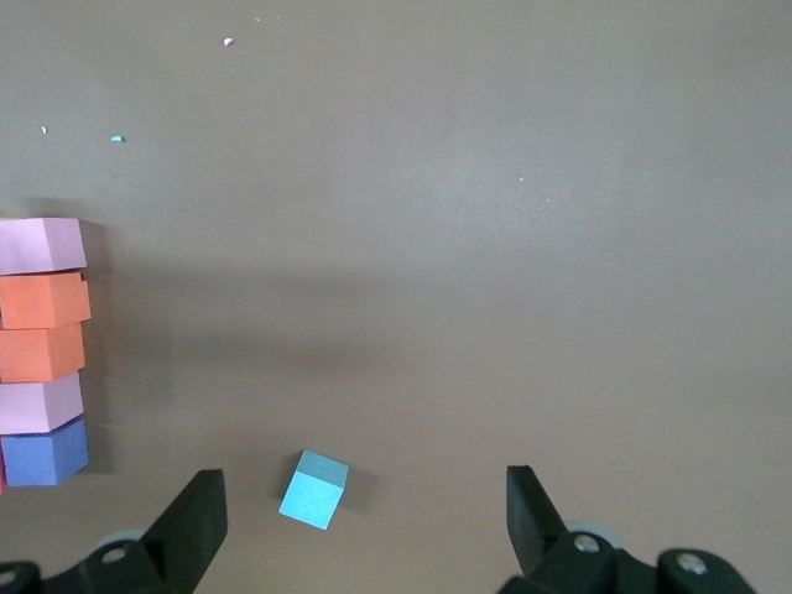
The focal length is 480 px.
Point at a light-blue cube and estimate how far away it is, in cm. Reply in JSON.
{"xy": [317, 483], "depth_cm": 56.3}
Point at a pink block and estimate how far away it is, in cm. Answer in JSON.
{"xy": [40, 407], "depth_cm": 54.3}
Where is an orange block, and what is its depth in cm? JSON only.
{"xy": [34, 300], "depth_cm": 52.6}
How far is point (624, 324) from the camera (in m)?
0.59
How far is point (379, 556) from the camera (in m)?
0.64
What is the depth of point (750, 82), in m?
0.55
